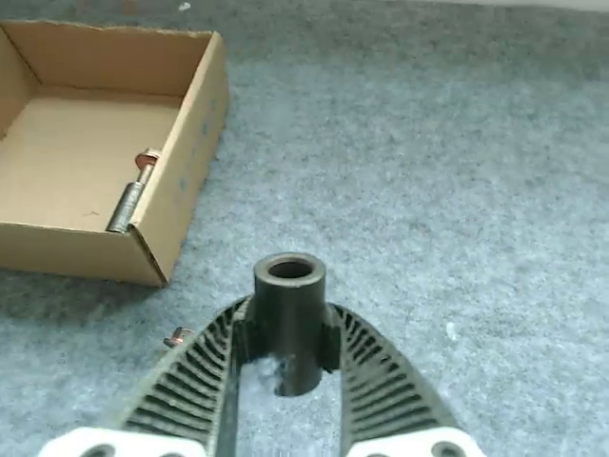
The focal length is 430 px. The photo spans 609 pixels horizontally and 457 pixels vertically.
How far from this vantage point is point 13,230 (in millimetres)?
195

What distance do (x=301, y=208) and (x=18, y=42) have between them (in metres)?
0.225

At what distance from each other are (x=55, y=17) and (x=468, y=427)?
0.444 m

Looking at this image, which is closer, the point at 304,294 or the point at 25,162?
the point at 304,294

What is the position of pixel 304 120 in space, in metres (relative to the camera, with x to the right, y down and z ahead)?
(-0.007, -0.076, 0.301)

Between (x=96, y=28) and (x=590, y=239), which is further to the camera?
(x=96, y=28)

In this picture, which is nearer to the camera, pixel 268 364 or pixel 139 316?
pixel 268 364

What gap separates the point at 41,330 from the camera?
0.709ft

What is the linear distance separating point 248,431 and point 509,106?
0.270m

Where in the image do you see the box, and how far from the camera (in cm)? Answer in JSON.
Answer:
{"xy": [186, 162], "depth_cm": 23.3}

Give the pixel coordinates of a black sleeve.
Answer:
(290, 278)

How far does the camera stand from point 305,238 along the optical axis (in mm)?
246

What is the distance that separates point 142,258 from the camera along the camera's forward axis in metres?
0.204

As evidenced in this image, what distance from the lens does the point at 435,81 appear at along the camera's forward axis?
32.2 centimetres

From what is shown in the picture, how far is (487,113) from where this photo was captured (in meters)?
0.302

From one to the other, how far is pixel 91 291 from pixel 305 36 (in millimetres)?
256

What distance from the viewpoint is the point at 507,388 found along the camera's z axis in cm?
19.9

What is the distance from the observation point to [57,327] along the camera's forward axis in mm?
217

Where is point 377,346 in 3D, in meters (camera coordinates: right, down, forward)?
(0.015, 0.028, 0.103)
